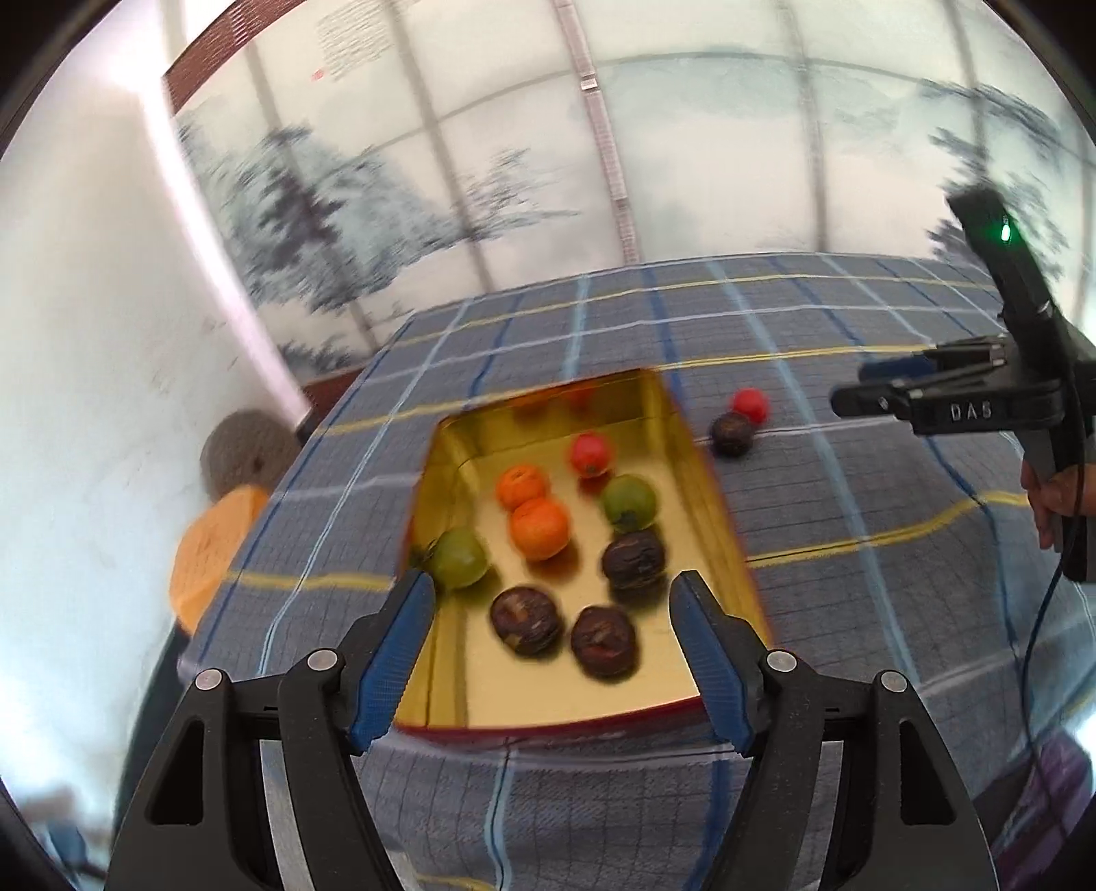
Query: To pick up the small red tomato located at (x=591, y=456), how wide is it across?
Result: 2.9 centimetres
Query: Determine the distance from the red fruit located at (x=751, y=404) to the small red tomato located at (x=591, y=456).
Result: 12.7 centimetres
